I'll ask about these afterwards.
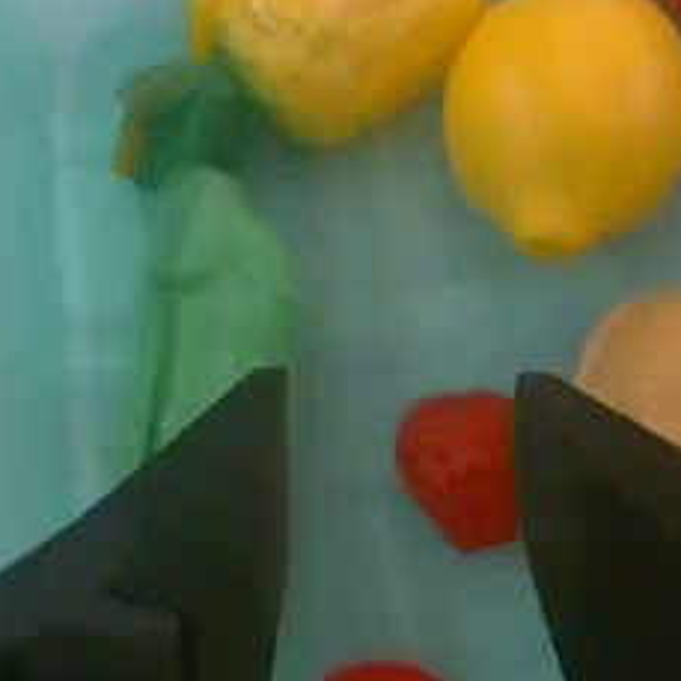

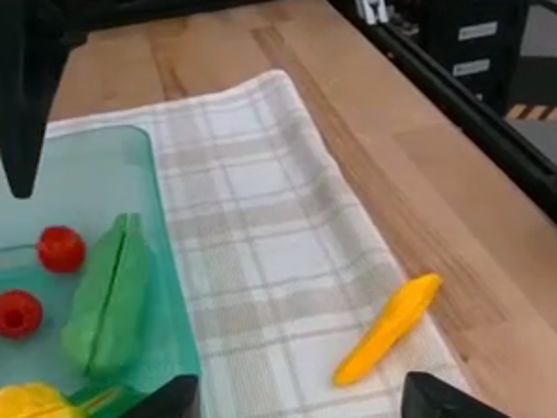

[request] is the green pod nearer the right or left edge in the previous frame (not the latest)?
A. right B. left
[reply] B.
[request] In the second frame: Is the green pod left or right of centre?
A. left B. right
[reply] A.
